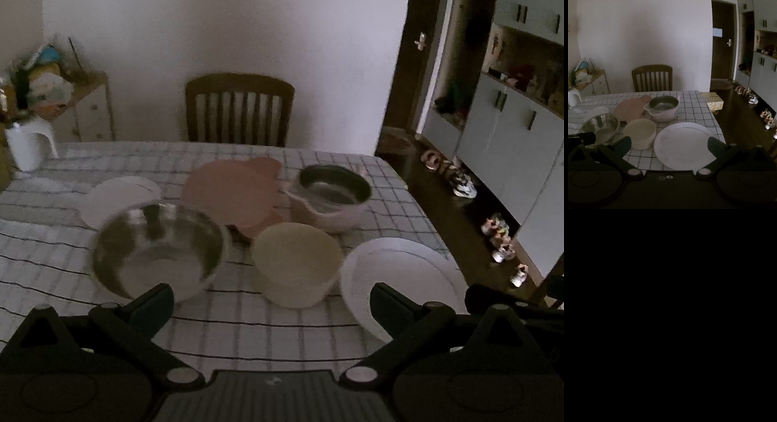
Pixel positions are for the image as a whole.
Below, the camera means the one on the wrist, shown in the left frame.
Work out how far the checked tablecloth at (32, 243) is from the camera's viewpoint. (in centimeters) Somewhere near 40.1 centimeters.
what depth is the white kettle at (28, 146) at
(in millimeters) Its depth is about 525 millimeters.
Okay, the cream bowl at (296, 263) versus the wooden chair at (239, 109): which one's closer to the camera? That would be the cream bowl.
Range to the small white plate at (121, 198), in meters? Roughly 0.518 meters from the viewpoint.
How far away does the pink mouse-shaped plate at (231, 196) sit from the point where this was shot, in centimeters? I'd say 52.4 centimeters.
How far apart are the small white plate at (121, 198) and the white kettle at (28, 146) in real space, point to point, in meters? Straight line: 0.314 meters.
